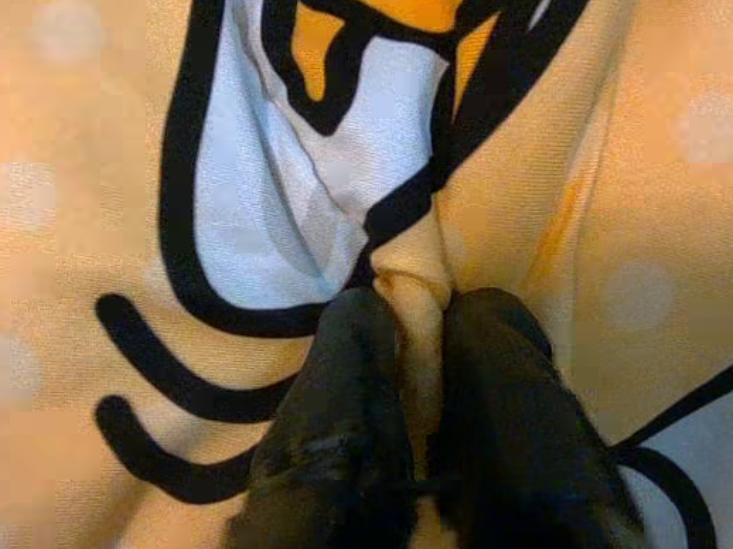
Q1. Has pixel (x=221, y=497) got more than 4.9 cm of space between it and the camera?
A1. Yes

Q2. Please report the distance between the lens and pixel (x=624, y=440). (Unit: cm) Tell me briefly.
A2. Pixel (x=624, y=440) is at a depth of 10.6 cm.

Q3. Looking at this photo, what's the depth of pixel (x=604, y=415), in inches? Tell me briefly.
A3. The distance between the lens and pixel (x=604, y=415) is 4.1 in.

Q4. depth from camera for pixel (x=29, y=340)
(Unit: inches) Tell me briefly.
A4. The range from the camera to pixel (x=29, y=340) is 4.3 in.

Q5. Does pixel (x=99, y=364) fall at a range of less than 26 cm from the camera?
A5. Yes

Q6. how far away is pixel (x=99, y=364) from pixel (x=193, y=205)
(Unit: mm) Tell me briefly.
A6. Pixel (x=99, y=364) lies at a distance from pixel (x=193, y=205) of about 37 mm.

